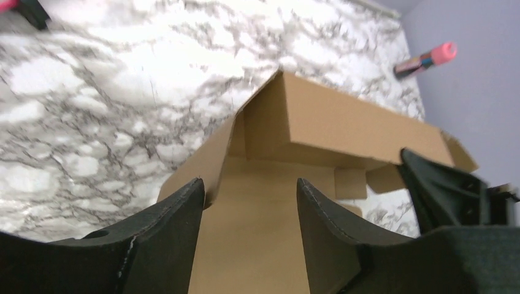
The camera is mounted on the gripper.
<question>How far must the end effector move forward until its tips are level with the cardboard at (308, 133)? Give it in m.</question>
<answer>0.055m</answer>
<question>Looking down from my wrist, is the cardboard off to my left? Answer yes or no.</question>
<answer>no</answer>
